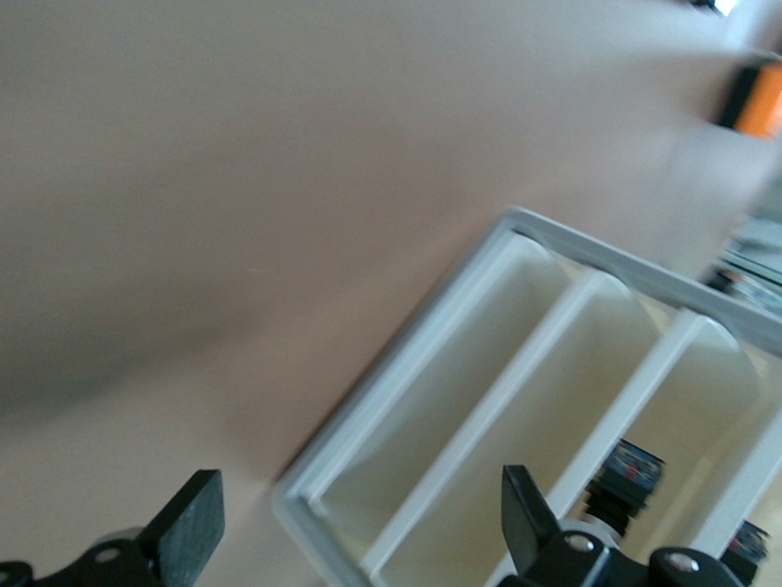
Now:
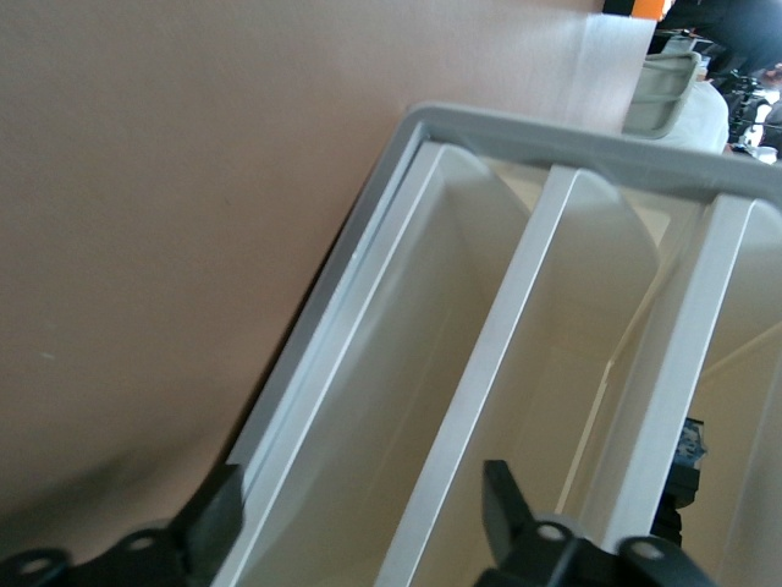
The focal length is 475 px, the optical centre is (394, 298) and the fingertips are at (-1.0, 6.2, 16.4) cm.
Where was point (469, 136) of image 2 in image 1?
[542, 235]
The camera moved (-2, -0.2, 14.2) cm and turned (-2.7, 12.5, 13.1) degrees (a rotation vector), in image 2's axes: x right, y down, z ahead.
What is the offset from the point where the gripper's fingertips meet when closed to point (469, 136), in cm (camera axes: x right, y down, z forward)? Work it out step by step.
Match in image 1: (542, 235)
Lens distortion: small
Corrected for the turn = (542, 235) rotated by (2.7, -12.5, -13.1) degrees = (416, 196)
Shift in y = 196 - 136 = 60 px
Pixels from centre = 196 - 298 = -102 px
Depth = (focal length * move down - pixels from centre * move ahead) / shift = (475 * (-0.2) - (-102) * 14.2) / 60 = (-95 - (-1448.4)) / 60 = 1353.4 / 60 = 22.6 cm
Right of the camera = (x - centre x) * depth / focal length = (469 - 394) * 22.6 / 475 = 3.6 cm
Down from the camera = (y - centre y) * depth / focal length = (136 - 298) * 22.6 / 475 = -7.7 cm
Offset = (right, down, depth) - fingertips = (3.6, -7.7, 22.6) - (-1.0, 6.2, 16.4) = (4.6, -13.9, 6.2) cm
Would the fingertips close on that exact spot? no
